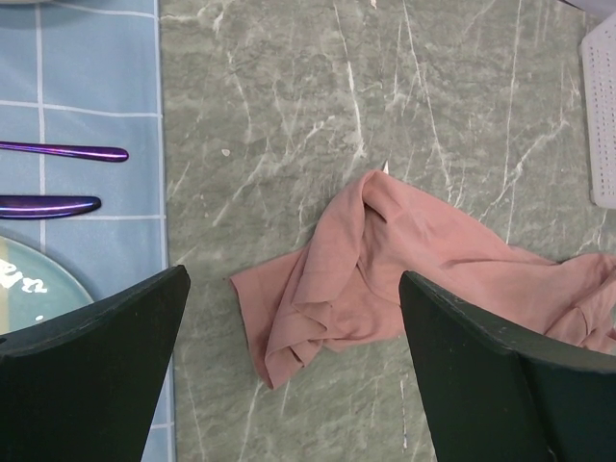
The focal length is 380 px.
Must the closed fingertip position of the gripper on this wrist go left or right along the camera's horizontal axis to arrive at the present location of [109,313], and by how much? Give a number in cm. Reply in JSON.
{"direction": "left", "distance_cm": 4.4}

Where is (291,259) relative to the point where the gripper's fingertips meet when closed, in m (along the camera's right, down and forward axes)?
(-0.009, 0.007, 0.204)

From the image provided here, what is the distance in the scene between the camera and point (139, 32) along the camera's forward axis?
0.302m

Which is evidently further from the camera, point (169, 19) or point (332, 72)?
point (332, 72)

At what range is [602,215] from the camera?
607 mm

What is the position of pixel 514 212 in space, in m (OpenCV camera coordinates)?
(0.282, -0.029, 0.508)

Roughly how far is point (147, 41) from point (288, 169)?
0.519ft

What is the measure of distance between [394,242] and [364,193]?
0.163 ft

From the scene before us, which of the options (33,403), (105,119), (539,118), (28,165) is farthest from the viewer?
(539,118)

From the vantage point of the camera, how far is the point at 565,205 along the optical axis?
563 millimetres

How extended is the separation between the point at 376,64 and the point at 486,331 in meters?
0.394

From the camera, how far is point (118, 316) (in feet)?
0.318

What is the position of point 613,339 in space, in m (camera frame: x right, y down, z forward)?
(0.466, 0.161, 0.566)

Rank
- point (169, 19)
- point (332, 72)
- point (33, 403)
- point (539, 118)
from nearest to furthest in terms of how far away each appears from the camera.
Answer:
1. point (33, 403)
2. point (169, 19)
3. point (332, 72)
4. point (539, 118)

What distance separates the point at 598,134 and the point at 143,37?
2.135ft

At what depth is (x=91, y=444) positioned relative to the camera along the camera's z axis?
0.087 m

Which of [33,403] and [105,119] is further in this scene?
[105,119]

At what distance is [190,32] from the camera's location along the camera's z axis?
0.327m

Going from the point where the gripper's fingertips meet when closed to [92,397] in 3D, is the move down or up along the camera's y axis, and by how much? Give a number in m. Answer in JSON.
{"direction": "down", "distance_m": 0.020}

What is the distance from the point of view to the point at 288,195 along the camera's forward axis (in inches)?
14.20

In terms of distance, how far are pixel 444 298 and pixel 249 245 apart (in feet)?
0.814

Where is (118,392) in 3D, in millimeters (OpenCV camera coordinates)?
(-49, 42, 98)

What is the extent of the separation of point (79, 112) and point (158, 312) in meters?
0.236

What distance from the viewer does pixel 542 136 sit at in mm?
547

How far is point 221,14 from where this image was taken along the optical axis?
1.120 feet

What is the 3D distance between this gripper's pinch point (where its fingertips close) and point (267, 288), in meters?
0.193
